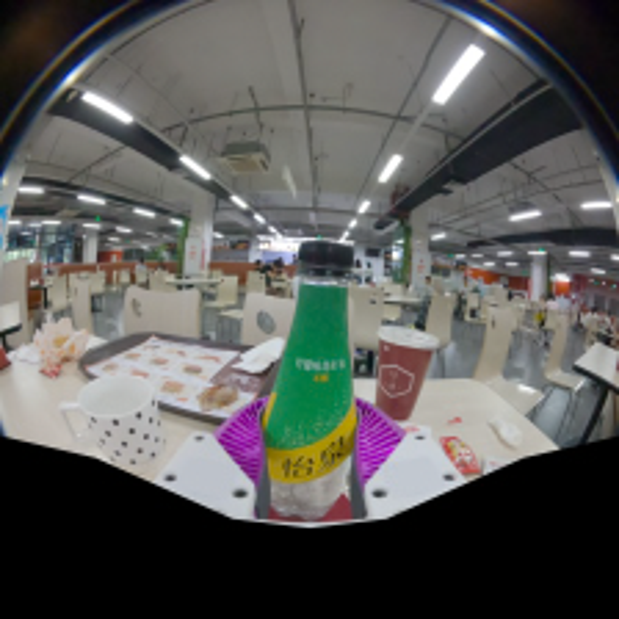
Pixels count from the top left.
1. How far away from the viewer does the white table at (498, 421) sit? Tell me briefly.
Around 26.4 centimeters.
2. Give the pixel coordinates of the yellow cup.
I don't see the yellow cup anywhere in the frame.
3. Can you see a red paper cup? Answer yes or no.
Yes
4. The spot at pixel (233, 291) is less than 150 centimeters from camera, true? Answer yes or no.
No
